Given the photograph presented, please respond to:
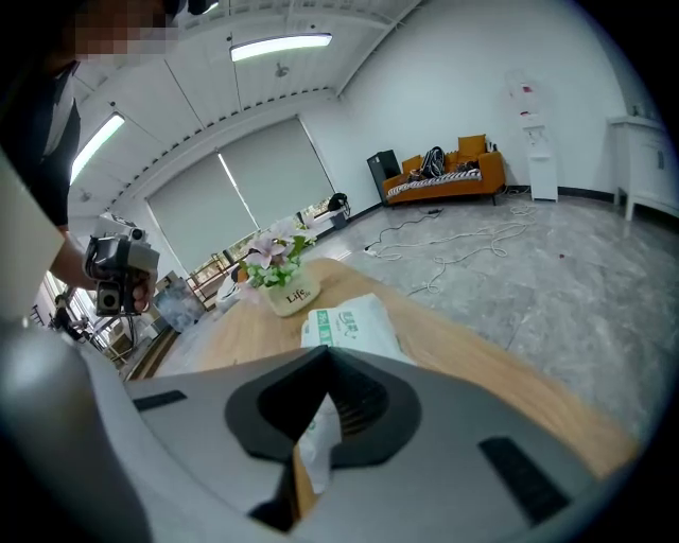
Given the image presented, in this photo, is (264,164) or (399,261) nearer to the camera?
(399,261)

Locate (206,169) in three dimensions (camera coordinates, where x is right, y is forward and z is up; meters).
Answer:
(-2.398, 2.251, 1.901)

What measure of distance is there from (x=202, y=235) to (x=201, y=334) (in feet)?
6.077

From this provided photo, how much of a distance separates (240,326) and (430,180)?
2.466 metres

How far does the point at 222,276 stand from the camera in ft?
9.264

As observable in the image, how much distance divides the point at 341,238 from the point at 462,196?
78.07 inches

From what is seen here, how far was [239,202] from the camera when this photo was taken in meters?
2.662

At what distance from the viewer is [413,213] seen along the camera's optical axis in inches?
82.52

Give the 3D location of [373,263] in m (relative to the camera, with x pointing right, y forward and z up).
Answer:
(0.366, 1.400, 0.051)

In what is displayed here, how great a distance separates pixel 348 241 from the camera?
230.5cm

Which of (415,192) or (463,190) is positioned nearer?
(463,190)

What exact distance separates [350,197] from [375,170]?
2.551 feet

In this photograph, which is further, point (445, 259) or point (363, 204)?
point (363, 204)

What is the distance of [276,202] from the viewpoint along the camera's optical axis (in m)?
2.919

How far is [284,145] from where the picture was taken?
266.2 cm

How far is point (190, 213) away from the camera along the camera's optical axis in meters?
2.359

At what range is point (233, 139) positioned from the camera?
7.420 ft
